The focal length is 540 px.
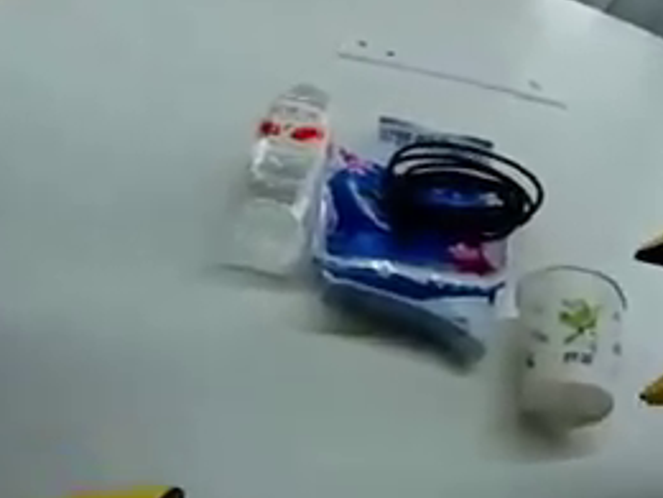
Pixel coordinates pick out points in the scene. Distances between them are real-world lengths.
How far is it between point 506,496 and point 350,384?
105 millimetres

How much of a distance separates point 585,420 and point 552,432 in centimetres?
2.4

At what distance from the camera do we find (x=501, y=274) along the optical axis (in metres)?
0.347

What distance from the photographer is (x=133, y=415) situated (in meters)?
0.250

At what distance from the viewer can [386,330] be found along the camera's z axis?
32.0 centimetres

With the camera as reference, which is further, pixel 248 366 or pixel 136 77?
pixel 136 77

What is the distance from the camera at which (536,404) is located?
27.4 cm

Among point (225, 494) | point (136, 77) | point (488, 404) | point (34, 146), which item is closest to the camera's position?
point (225, 494)

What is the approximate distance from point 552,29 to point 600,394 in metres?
0.792

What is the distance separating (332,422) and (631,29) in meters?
1.244

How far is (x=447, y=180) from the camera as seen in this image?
1.296 ft

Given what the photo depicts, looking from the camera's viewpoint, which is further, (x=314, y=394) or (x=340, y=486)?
(x=314, y=394)

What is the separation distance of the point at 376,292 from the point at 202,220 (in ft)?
0.423

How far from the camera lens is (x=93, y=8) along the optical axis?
528 mm

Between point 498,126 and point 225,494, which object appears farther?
point 498,126

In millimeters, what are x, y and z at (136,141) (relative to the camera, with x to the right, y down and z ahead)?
(-153, -80, 391)

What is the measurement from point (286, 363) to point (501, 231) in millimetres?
162

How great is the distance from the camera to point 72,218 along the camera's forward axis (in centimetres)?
32.6

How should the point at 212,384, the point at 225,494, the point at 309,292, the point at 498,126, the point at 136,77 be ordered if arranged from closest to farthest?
the point at 225,494, the point at 212,384, the point at 309,292, the point at 136,77, the point at 498,126

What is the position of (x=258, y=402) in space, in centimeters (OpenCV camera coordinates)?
(-4.0, 7.8, 27.1)

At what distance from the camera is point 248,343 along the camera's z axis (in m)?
0.295

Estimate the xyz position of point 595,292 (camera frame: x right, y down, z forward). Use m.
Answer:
(0.154, 0.026, 0.290)

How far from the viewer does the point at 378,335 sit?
31.6 centimetres
